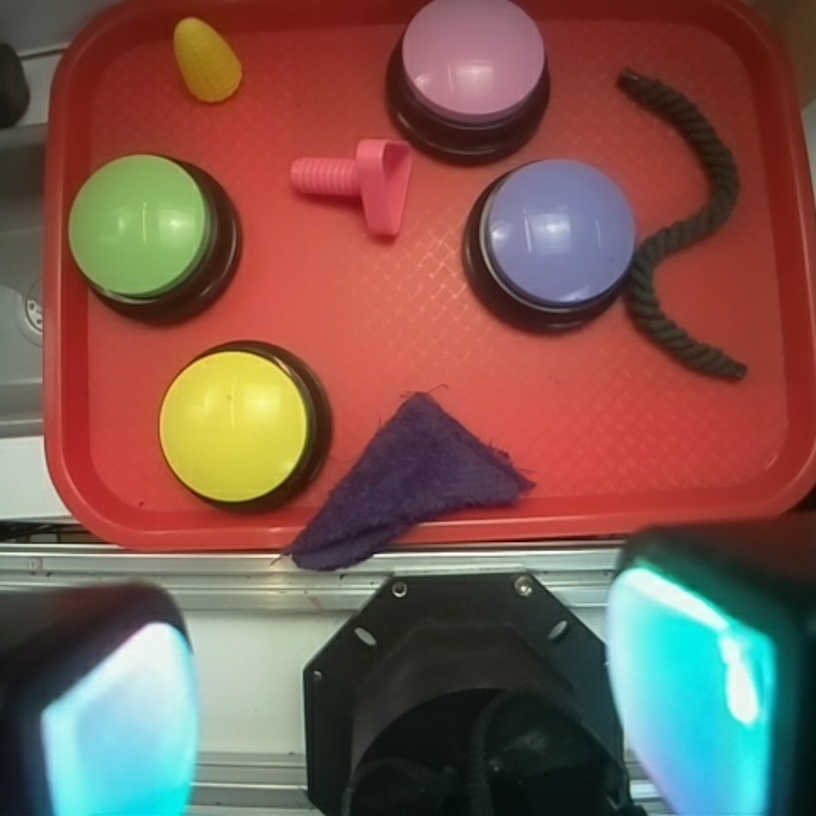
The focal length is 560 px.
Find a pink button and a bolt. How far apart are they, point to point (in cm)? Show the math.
Pink button: pixel (471, 67), depth ≈ 26.7 cm
Bolt: pixel (361, 177), depth ≈ 26.2 cm
Difference in the image plane ≈ 7.9 cm
Depth difference = 26.7 - 26.2 = 0.5 cm
Total distance = sqrt(difference in the image plane^2 + depth difference^2) = sqrt(7.9^2 + 0.5^2) = 7.9 cm
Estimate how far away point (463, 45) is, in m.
0.267
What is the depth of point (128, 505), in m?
0.292
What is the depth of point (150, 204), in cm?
26.8
